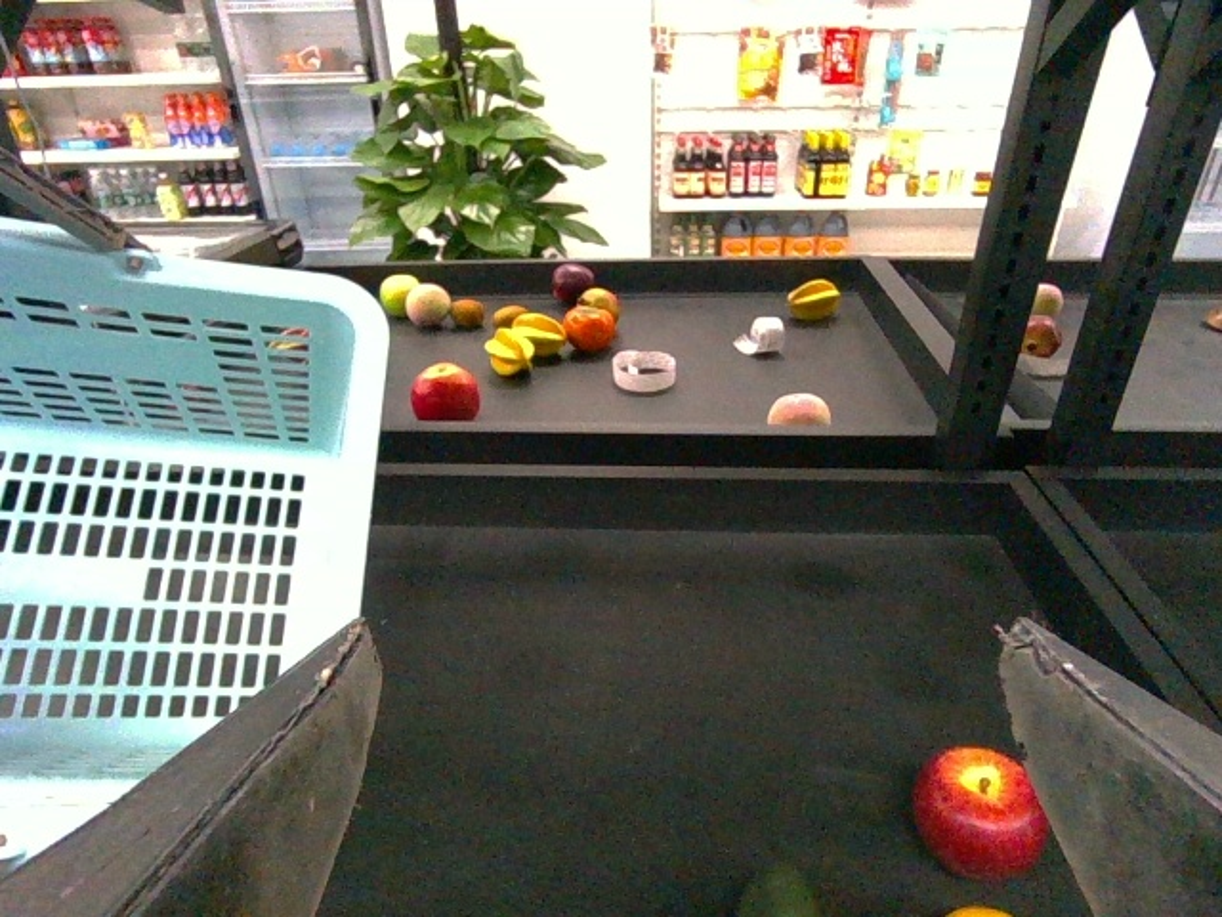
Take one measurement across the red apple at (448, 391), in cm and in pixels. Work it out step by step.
True span ≈ 9.2 cm
Endpoints: (411, 391), (478, 391)
Span in the image = 478 − 411 = 67 px
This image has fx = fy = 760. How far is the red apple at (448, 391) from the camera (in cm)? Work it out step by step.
Distance = focal length × true span ÷ span in the image = 760 × 9.2 ÷ 67 = 104.4 cm
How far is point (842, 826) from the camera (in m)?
0.54
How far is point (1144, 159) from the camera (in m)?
0.70
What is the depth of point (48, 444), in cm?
49.4
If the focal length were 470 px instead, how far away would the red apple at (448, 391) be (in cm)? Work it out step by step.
Distance = focal length × true span ÷ span in the image = 470 × 9.2 ÷ 67 = 64.5 cm
